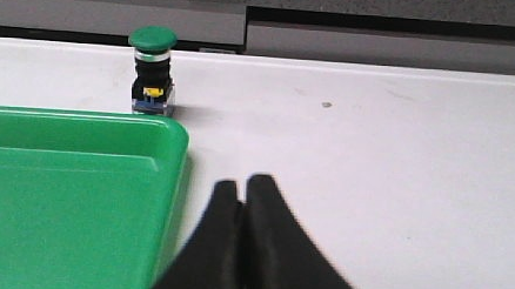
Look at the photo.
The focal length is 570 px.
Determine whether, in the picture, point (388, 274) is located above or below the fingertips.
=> Below.
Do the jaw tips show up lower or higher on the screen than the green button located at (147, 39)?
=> Lower.
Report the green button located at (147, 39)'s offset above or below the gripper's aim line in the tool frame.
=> 70 millimetres down.
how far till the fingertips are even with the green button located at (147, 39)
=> About 336 millimetres.
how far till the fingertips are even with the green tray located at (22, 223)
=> About 218 millimetres.
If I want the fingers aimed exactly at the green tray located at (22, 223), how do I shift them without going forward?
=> 143 millimetres to the left, 157 millimetres down.
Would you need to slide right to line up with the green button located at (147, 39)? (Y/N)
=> N.
